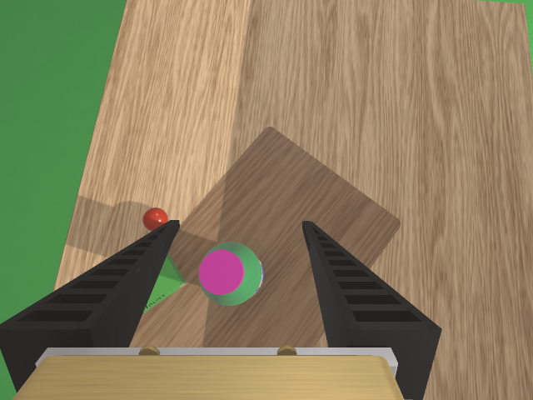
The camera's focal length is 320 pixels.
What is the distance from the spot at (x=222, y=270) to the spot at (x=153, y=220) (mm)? 172 millimeters
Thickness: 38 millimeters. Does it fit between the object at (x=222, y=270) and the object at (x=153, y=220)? yes
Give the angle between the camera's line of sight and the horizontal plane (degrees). 76 deg
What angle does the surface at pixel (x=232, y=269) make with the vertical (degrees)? 90 deg
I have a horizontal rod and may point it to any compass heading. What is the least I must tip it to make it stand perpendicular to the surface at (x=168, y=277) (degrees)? 90 deg
